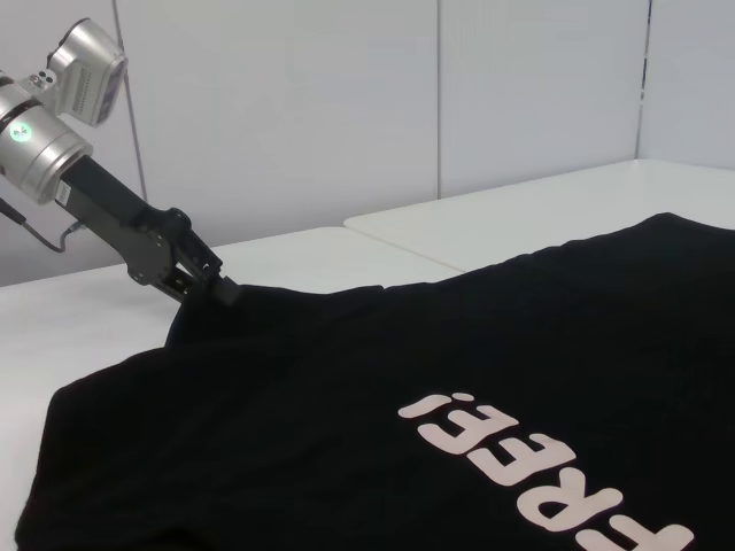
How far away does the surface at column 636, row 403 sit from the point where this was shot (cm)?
42.8 centimeters
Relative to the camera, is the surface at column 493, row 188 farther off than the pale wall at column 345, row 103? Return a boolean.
true
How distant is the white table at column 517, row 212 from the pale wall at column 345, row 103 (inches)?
10.2 inches
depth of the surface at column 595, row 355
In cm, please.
49.3 centimeters
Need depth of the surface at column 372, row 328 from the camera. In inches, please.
21.4 inches
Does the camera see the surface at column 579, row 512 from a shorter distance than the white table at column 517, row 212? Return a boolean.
true
